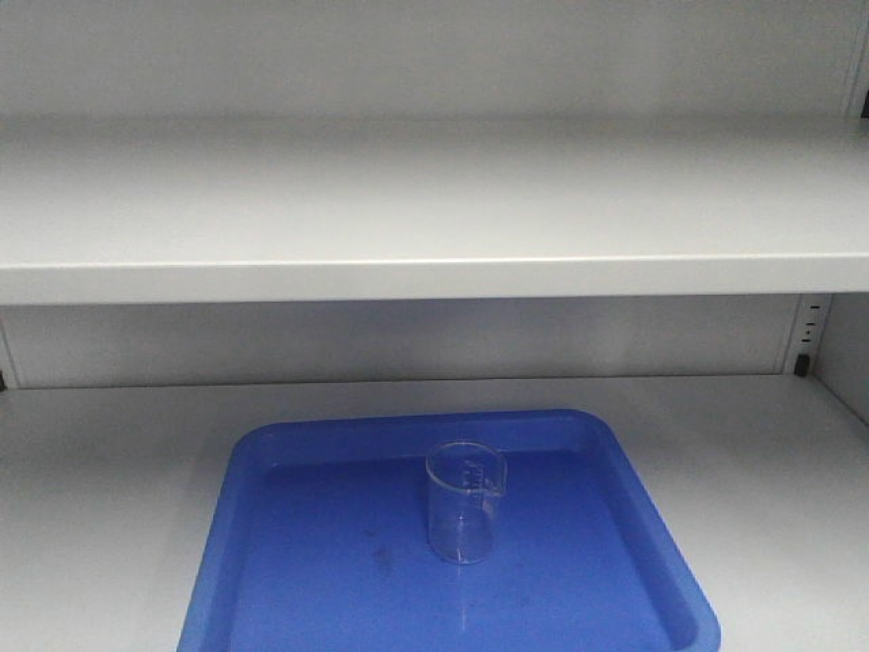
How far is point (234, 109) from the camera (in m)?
0.613
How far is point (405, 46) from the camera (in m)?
0.597
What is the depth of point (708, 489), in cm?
57.7
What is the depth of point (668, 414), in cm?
67.7
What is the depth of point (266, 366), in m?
0.724
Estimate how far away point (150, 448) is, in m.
0.624
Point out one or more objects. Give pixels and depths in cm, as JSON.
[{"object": "clear glass beaker", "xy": [462, 518], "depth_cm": 52.6}]
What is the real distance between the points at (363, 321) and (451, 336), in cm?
9.6
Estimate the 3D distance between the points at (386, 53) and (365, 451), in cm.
35.8
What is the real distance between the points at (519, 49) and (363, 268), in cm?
39.8
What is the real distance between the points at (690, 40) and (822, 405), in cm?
38.8
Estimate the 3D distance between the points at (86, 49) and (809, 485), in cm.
73.3
